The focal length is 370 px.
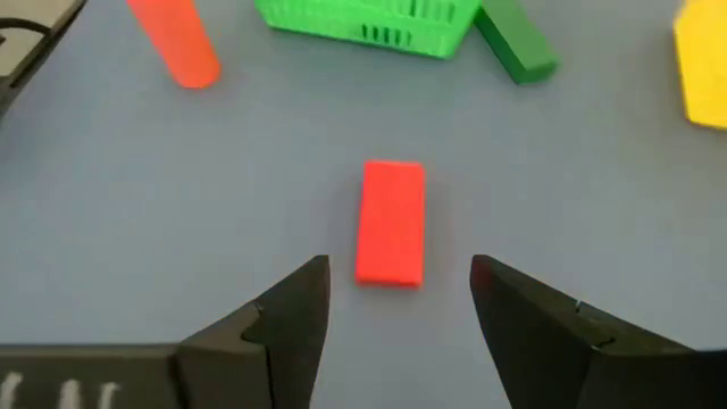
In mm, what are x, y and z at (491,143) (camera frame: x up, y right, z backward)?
(36, 72, -208)

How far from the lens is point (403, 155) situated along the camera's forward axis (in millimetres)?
205

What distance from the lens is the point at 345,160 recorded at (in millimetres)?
203

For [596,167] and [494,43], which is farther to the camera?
[494,43]

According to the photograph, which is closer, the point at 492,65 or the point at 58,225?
the point at 58,225

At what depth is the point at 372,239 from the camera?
0.543 ft

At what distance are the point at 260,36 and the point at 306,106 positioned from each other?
69mm

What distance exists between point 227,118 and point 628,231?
0.226 metres

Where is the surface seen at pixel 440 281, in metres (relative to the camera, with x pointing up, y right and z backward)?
(-0.035, 0.036, -0.174)

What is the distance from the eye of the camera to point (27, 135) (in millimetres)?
212

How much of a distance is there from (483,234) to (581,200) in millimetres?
57

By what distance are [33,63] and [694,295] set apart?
39.3 cm

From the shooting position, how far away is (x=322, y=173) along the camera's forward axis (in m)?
0.200

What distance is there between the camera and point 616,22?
25.0 cm

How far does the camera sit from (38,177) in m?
0.199

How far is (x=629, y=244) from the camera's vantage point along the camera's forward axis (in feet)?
0.596

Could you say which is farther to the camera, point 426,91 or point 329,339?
point 426,91

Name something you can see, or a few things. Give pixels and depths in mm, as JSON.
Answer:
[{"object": "flat red rectangular block", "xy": [391, 222], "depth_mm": 169}, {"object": "blue-grey tabletop", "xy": [227, 181], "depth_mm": 198}, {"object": "yellow tray", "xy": [702, 59], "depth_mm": 210}]
